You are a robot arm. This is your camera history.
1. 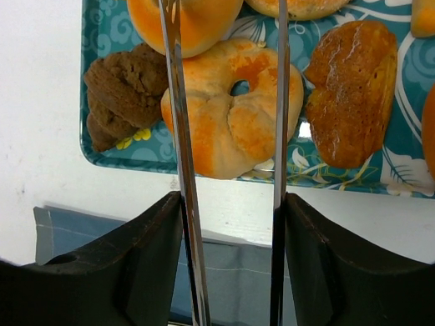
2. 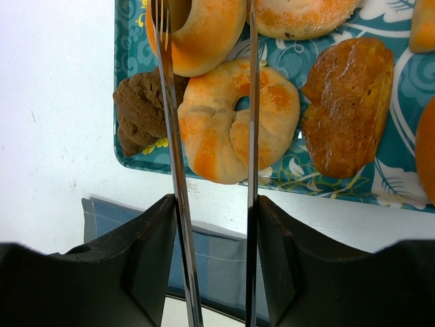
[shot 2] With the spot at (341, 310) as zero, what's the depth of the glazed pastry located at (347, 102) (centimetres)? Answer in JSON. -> {"estimate_cm": 13.0}
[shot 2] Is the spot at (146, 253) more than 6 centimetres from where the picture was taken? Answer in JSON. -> {"estimate": true}
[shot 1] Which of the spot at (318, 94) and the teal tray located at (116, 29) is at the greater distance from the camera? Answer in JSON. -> {"estimate": "teal tray located at (116, 29)"}
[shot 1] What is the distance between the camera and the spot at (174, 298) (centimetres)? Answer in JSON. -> {"estimate_cm": 30.1}
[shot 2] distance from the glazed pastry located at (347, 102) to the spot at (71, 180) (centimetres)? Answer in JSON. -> {"estimate_cm": 36.2}
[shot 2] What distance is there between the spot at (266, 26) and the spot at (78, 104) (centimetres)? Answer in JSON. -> {"estimate_cm": 27.3}
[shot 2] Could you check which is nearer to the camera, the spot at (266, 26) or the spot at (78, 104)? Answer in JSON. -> {"estimate": "spot at (266, 26)"}
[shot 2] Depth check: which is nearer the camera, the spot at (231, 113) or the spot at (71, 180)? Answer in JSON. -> {"estimate": "spot at (231, 113)"}
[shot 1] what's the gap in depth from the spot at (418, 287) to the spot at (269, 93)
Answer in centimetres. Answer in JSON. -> {"estimate_cm": 18.7}
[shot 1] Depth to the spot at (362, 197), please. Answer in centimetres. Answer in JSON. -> {"estimate_cm": 24.4}
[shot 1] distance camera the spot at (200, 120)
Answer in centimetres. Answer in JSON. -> {"estimate_cm": 23.0}
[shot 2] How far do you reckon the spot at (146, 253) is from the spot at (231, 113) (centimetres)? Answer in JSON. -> {"estimate_cm": 15.4}
